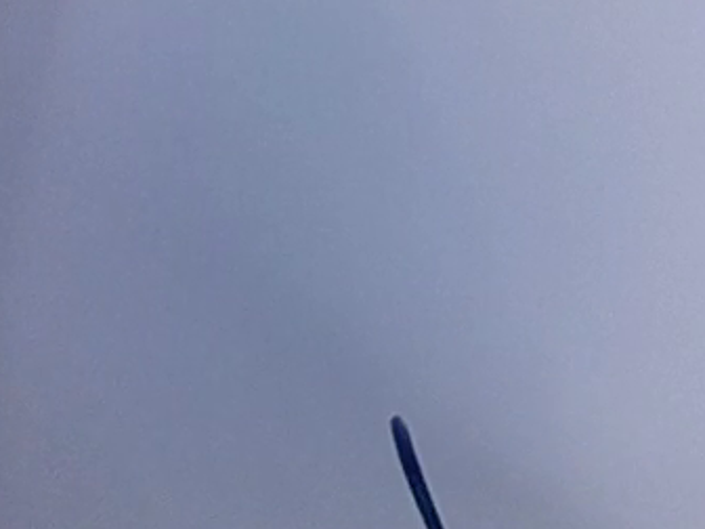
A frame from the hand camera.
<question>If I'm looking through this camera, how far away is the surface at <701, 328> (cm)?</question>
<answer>39.5</answer>
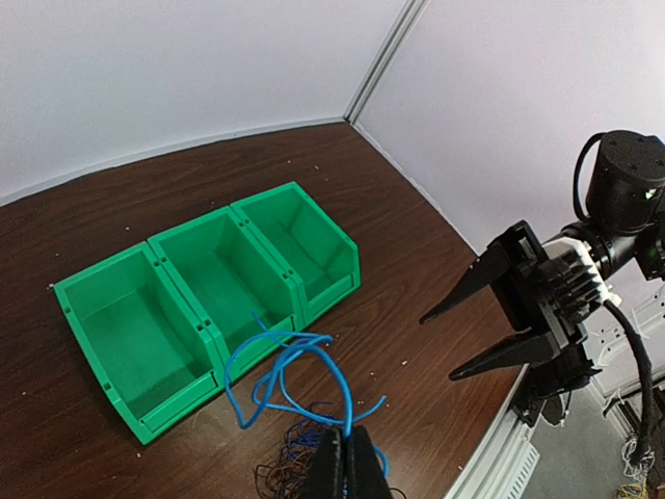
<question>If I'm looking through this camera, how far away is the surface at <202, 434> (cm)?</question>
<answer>33.4</answer>
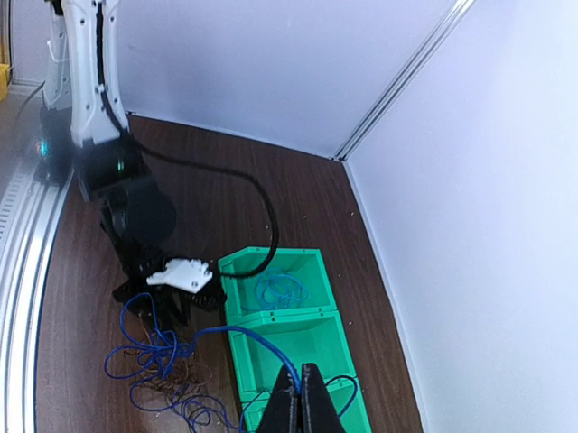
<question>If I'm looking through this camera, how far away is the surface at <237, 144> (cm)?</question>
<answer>75.1</answer>
